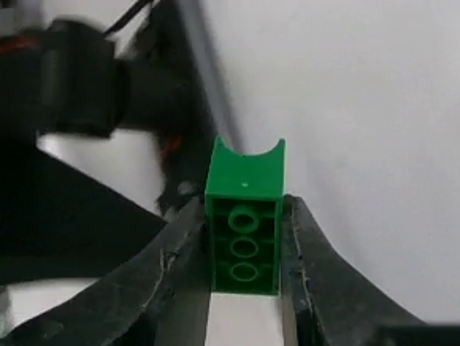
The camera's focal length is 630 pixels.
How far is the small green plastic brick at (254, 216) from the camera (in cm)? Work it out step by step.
Physical size ~ 1.6 cm
Edge pixels: (205, 215), (281, 218)
Apparent size = sqrt((281 - 205)**2 + (218 - 215)**2) = 76 px
Distance from the camera = focal length * physical size / apparent size = 630 * 1.6 / 76 = 13.3 cm
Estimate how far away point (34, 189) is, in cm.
18.9
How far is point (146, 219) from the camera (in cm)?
19.0
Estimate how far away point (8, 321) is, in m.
0.828
